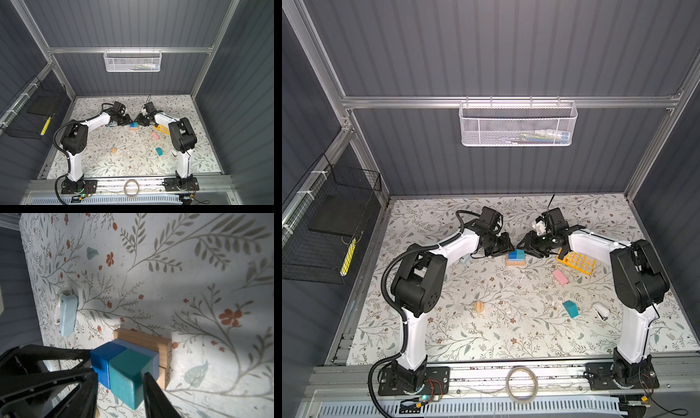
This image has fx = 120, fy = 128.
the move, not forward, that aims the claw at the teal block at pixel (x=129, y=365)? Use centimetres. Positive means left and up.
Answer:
-0.8, +0.5
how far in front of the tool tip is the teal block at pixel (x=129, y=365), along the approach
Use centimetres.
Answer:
0.8
